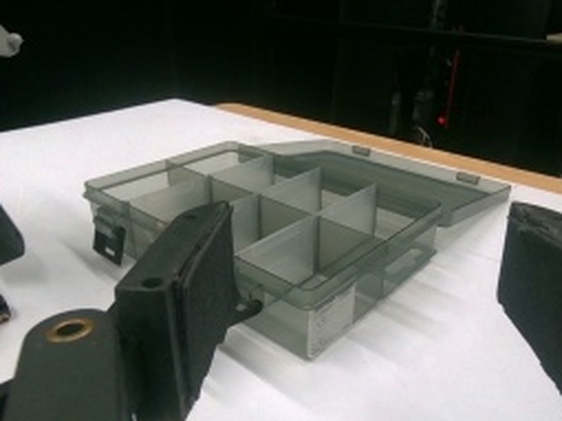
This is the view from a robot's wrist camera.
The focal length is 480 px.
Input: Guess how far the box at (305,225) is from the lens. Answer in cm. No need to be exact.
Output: Maybe 27 cm.
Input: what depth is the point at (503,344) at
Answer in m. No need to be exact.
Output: I'd say 0.23 m.
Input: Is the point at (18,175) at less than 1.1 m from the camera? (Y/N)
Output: Y
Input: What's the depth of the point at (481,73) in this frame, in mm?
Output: The depth is 1625 mm.
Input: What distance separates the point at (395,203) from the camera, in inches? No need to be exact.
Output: Somewhere near 12 in.
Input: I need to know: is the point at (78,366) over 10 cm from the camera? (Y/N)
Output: N
